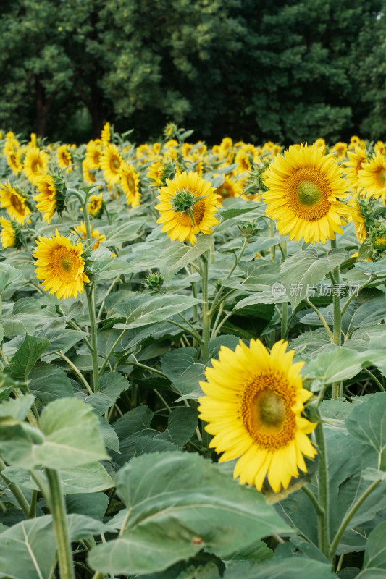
What's the distance to the sunflower stem at (x=337, y=322) from the camera position?
Answer: 171.9 cm.
The large sunflower in foreground at (x=258, y=413) — depth?
Answer: 110.4 cm.
If you measured straight from the green leaf at (x=180, y=514) to the point at (x=186, y=200) with a ruler, what would you get?
Answer: 91.5 cm.
Is the distance from the camera to the sunflower brown center at (x=269, y=410) greater than the distance to the point at (x=200, y=231)? Answer yes or no.
Answer: No.
nearer the camera? the green leaf at (x=180, y=514) or the point at (x=186, y=200)
Answer: The green leaf at (x=180, y=514).
How far into the scene is the point at (x=209, y=412), counting from the camera?
Answer: 112.2 cm.
How far into the scene is the point at (x=193, y=490), counting from the camera?
Answer: 100.7 cm.
Give me the direct distance from the sunflower brown center at (x=269, y=410) to the large sunflower in foreground at (x=258, y=413).
Answer: 2.2 cm.
